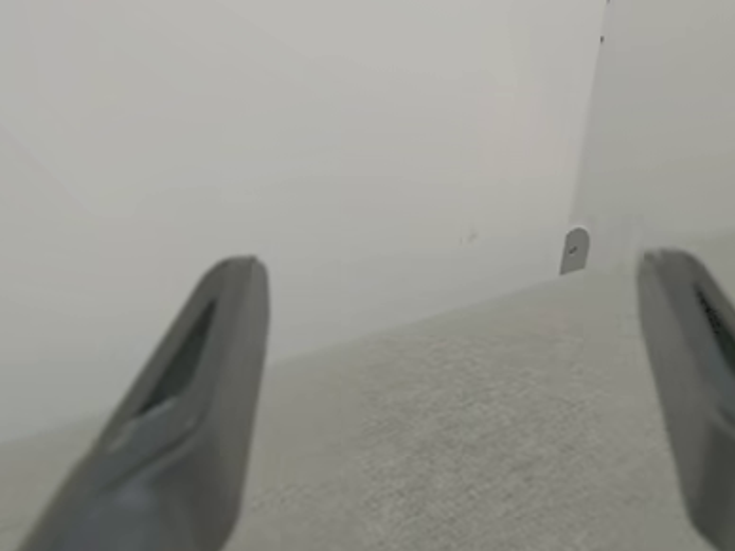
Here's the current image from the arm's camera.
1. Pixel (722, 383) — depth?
roughly 8.1 centimeters
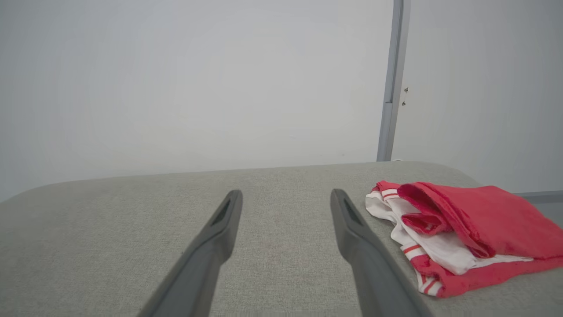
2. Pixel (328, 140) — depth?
roughly 63.9 centimeters
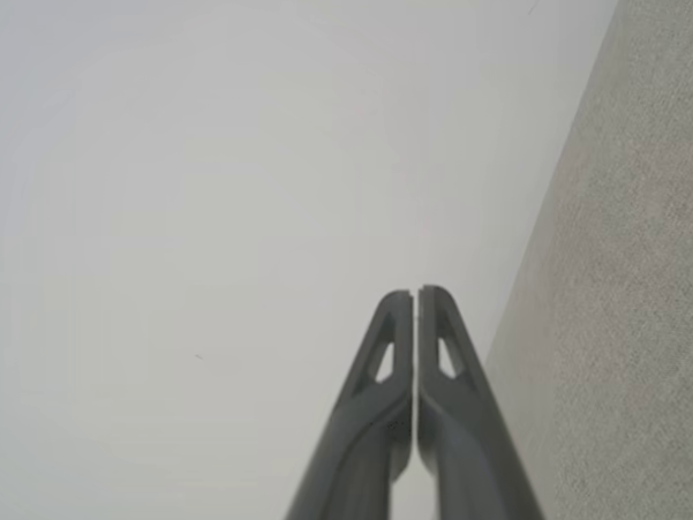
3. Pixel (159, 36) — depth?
roughly 55.4 centimeters
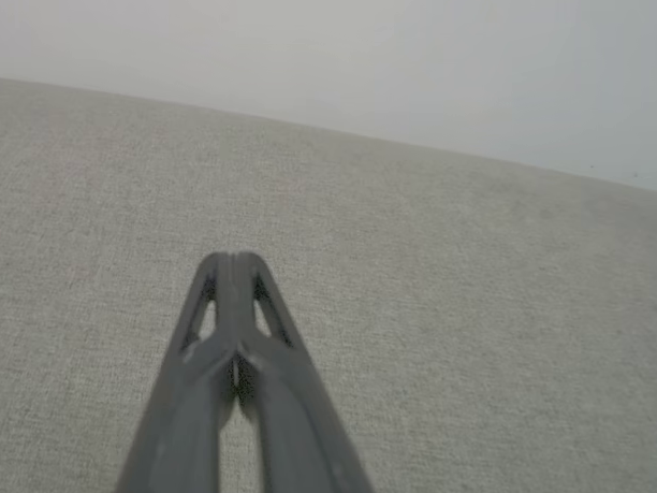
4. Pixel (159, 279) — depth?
roughly 26.7 centimeters
